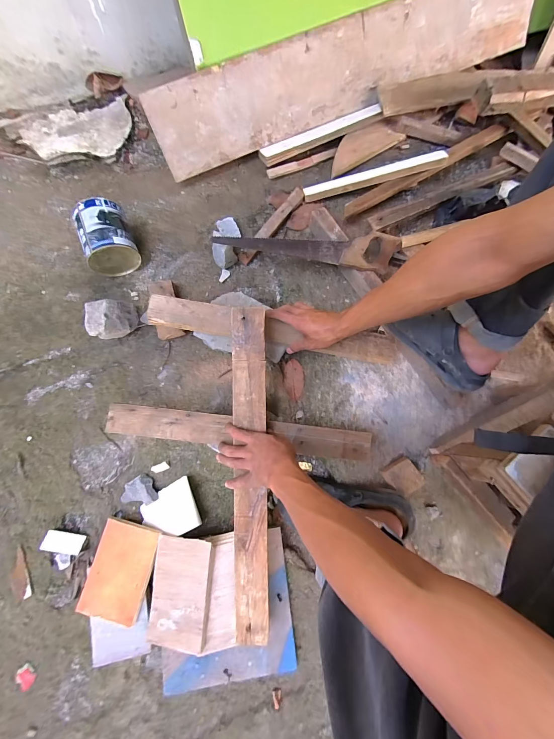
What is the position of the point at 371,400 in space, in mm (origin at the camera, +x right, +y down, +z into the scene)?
(220, 72, 687)

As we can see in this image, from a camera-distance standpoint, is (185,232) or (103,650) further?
(185,232)

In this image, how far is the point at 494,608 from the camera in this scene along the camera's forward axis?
185 mm

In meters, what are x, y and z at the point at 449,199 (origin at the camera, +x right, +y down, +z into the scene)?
(0.433, -0.427, 0.742)

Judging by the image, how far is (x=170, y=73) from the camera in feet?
2.62

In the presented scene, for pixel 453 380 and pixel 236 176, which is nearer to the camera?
pixel 453 380

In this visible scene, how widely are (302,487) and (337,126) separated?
90.8 centimetres

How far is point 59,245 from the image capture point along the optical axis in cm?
72.8

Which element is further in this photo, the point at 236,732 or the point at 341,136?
the point at 341,136

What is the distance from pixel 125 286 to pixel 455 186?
0.86 meters

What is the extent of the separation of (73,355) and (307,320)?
1.809 feet

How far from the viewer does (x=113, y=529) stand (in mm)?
589

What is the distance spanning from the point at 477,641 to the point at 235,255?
0.74 m

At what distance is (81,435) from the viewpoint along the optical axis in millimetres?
656

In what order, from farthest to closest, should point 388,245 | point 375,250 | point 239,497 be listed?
point 375,250
point 388,245
point 239,497

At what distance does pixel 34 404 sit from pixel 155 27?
959 mm

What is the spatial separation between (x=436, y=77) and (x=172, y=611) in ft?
4.65

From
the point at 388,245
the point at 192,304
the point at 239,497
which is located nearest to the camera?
the point at 239,497

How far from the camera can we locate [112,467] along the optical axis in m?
0.65

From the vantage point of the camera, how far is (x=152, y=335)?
698 millimetres

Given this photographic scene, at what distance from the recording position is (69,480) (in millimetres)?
637

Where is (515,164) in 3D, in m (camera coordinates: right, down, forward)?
(0.622, -0.536, 0.769)

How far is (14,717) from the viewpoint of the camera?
0.55 metres
